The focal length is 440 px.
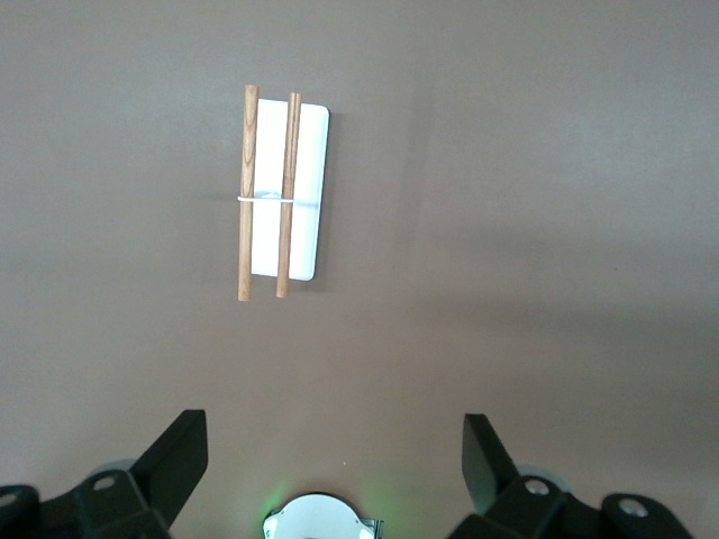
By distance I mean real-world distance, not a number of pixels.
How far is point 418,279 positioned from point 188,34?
0.45m

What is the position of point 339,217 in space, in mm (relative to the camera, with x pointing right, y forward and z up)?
(-33, 614, 80)

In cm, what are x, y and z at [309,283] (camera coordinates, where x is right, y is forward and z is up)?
(-7.8, 63.9, -1.3)

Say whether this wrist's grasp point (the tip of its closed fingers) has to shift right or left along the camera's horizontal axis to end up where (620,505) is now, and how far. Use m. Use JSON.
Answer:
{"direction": "right", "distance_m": 0.070}

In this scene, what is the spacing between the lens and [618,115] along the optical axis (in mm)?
565

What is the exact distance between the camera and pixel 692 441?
2.190ft

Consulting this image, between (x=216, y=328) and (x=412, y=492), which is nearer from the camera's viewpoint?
(x=216, y=328)

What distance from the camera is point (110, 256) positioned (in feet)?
2.11

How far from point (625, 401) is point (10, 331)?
3.149 feet

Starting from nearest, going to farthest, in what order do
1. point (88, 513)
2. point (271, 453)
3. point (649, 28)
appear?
point (88, 513), point (649, 28), point (271, 453)

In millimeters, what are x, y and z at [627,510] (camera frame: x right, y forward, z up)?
(59, 97, -53)

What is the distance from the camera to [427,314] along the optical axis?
25.24 inches

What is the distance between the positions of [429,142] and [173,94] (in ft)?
1.16

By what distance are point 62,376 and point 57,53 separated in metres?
0.48

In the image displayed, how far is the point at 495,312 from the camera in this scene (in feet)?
2.08

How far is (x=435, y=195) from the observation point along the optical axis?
600 millimetres

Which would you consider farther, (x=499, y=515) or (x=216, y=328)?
(x=216, y=328)

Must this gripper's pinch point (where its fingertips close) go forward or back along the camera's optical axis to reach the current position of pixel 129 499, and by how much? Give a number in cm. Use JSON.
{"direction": "back", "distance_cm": 6.1}

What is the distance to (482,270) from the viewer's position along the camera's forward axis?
24.47 inches

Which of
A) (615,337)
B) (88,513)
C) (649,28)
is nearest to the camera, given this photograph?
(88,513)

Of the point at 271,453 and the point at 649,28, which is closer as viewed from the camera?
the point at 649,28

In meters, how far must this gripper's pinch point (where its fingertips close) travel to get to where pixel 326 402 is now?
0.54

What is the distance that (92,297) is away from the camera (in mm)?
659

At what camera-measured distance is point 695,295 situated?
615 mm

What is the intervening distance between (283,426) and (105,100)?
1.780 feet

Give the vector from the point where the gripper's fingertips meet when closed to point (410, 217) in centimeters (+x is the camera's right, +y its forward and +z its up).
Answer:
(7.7, 44.5, 14.2)

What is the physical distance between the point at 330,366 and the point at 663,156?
54.7cm
